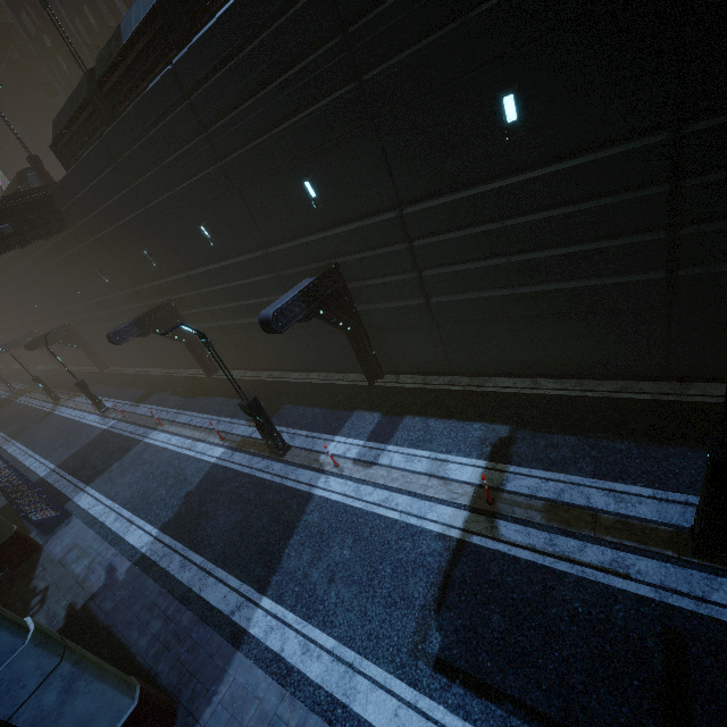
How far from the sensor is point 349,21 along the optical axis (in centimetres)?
820

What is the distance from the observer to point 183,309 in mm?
19891

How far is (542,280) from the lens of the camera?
943 centimetres

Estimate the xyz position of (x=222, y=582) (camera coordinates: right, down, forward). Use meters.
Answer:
(-3.66, 5.66, 9.41)

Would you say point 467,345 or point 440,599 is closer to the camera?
point 440,599

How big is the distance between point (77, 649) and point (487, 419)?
1010 cm

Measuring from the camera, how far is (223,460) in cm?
1399

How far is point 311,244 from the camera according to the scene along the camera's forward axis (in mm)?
12570

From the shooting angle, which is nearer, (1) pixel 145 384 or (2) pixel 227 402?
(2) pixel 227 402

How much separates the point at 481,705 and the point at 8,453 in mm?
30885

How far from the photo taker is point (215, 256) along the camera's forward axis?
628 inches

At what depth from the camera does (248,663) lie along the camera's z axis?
7.52 meters

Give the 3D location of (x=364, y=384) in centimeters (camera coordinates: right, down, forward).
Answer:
(2, 85, 1479)

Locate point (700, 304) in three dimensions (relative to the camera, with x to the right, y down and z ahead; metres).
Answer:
(7.64, -1.33, 8.24)

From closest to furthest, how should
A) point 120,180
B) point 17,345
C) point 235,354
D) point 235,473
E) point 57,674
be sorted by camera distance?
point 57,674 → point 235,473 → point 120,180 → point 235,354 → point 17,345

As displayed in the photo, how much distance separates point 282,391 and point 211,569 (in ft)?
27.1

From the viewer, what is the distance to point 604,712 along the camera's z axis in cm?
519

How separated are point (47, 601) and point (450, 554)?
12.5m

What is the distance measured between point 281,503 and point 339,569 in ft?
10.4

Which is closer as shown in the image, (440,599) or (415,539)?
(440,599)

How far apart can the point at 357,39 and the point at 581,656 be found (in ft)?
42.0

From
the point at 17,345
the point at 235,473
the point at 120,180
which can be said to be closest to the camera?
the point at 235,473

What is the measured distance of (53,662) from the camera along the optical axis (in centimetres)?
556
